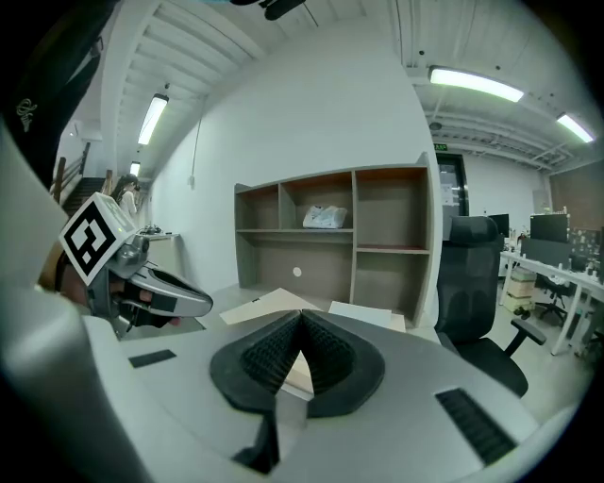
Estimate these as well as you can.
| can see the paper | true |
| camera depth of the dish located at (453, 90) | not in view |
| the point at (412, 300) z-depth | 0.477 m |
